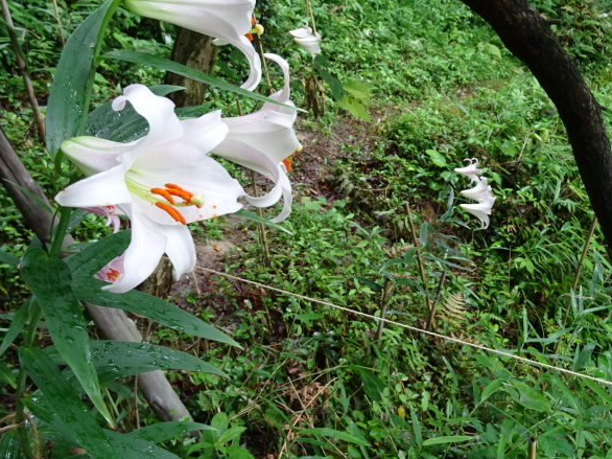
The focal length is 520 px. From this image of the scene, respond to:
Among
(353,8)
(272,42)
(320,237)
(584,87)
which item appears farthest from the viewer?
(353,8)

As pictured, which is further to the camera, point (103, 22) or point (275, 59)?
point (275, 59)

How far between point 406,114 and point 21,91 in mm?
1928

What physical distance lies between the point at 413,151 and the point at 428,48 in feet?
5.44

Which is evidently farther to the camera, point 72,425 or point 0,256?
point 0,256

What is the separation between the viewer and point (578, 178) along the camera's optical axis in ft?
9.09

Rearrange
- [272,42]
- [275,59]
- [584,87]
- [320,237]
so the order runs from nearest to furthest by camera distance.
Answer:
1. [275,59]
2. [584,87]
3. [320,237]
4. [272,42]

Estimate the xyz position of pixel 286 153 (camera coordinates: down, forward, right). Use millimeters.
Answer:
(-79, 536, -19)

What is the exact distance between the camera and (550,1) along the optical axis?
4895 mm

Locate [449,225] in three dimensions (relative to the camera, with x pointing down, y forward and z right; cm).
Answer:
(-2, 249, 70)

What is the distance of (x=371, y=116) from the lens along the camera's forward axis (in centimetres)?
304

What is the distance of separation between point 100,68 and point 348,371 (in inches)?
64.8

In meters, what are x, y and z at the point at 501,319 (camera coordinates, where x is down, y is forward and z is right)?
(0.36, 2.03, 0.78)

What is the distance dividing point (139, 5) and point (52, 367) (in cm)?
39

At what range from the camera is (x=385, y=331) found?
171cm

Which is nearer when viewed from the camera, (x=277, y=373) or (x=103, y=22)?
(x=103, y=22)

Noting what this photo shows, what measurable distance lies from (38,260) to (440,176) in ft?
7.38

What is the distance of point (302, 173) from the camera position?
2480 millimetres

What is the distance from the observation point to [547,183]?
260 centimetres

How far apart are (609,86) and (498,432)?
343 cm

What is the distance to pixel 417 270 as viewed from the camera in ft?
6.52

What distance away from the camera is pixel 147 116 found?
40 cm

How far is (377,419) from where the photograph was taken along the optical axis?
56.9 inches
